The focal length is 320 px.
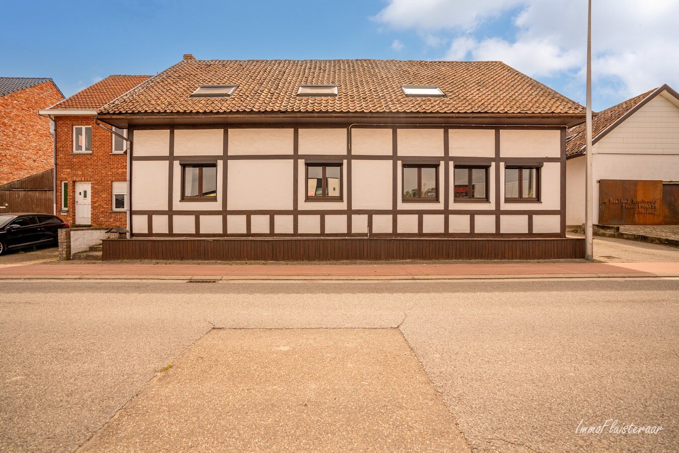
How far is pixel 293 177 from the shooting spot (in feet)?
35.3

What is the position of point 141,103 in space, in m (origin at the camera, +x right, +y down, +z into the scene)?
(-6.65, -4.13, 10.84)

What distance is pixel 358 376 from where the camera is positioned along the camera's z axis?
299 cm

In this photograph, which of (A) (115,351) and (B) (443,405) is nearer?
(B) (443,405)

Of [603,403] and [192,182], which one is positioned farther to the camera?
[192,182]

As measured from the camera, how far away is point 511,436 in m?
2.16

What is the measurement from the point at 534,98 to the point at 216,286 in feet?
39.4

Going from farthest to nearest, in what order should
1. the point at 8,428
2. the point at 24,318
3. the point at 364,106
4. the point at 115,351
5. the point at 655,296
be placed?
the point at 364,106 → the point at 655,296 → the point at 24,318 → the point at 115,351 → the point at 8,428

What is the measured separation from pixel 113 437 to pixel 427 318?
150 inches

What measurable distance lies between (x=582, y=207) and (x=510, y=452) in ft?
60.9

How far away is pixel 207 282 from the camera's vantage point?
7559 millimetres

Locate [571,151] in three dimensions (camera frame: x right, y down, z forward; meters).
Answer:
(12.27, -3.98, 17.05)

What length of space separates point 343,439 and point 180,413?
4.13 feet

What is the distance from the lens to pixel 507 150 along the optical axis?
10.9m

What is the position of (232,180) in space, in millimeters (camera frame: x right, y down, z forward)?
(-3593, -1547, 10836)

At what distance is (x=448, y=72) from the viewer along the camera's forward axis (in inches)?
559

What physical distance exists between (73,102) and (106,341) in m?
20.3

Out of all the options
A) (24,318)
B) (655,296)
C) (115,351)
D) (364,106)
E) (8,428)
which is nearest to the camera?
(8,428)

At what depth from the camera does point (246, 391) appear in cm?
274

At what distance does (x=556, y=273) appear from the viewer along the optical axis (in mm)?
8148

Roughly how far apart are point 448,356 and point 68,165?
21592mm

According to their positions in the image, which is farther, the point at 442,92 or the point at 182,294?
the point at 442,92

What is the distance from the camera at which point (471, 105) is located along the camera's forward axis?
1070 centimetres
